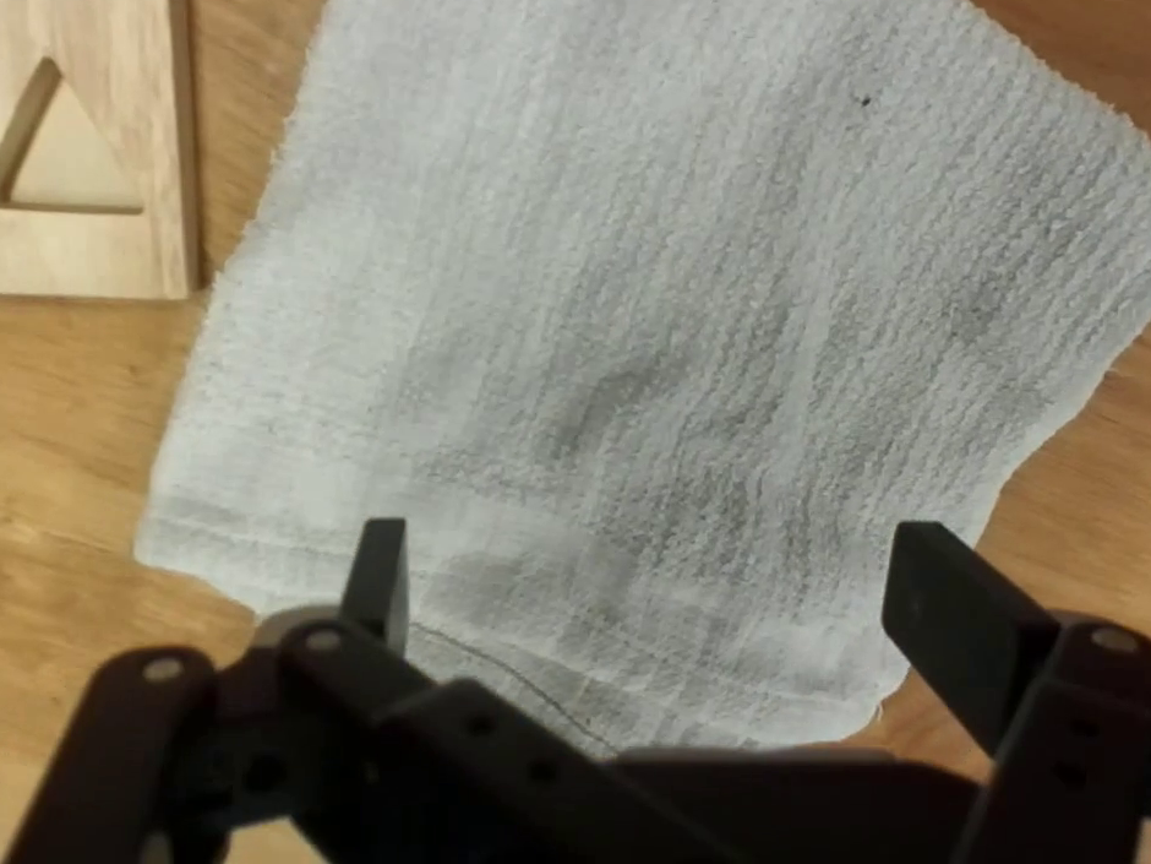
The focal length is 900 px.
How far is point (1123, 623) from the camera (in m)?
0.256
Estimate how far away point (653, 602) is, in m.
0.241
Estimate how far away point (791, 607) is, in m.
0.240
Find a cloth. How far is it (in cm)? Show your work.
Pixel: (625, 300)
Endpoints: (275, 162), (1016, 469)
Span in pixels = √((1016 − 275)² + (469 − 162)²) = 802 px
Physical span ≈ 19.8 cm
Distance from the camera = focal length × physical span ÷ span in pixels = 900 × 19.8 ÷ 802 = 22.2 cm
